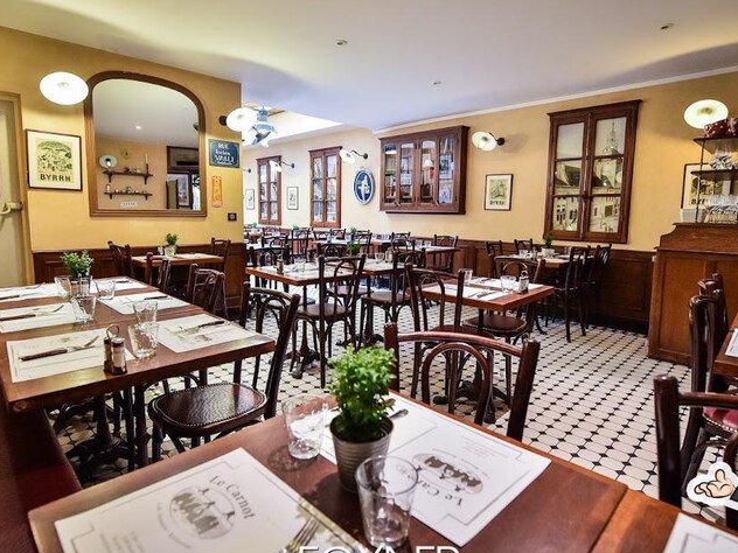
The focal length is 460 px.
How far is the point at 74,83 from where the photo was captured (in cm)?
395

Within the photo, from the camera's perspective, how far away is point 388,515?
0.72 metres

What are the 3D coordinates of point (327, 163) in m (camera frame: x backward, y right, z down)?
(-8.90, -0.80, -2.15)

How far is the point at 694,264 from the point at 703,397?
11.4 ft

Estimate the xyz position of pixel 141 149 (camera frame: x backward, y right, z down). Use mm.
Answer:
(-7346, -3590, -1993)

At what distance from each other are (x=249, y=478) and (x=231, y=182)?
16.7ft

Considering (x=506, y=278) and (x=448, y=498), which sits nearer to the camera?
(x=448, y=498)

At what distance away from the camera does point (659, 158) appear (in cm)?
504

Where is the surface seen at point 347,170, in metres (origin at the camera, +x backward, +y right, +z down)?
(-8.65, -0.41, -1.96)

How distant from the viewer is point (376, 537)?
27.7 inches

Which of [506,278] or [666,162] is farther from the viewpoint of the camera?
[666,162]

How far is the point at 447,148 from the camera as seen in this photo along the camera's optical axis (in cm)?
695

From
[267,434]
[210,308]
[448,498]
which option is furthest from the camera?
[210,308]

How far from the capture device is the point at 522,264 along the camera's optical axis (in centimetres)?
396

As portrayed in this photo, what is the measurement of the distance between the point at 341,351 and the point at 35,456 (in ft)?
8.98

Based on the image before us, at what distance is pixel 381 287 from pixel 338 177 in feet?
7.85

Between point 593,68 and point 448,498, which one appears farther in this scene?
point 593,68

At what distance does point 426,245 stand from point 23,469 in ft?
19.5

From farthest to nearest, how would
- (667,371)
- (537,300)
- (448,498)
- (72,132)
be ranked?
(72,132) > (667,371) > (537,300) > (448,498)

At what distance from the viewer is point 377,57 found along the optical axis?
456 cm

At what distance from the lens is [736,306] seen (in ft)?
12.0

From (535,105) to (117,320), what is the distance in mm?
5712

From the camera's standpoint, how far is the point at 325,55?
178 inches
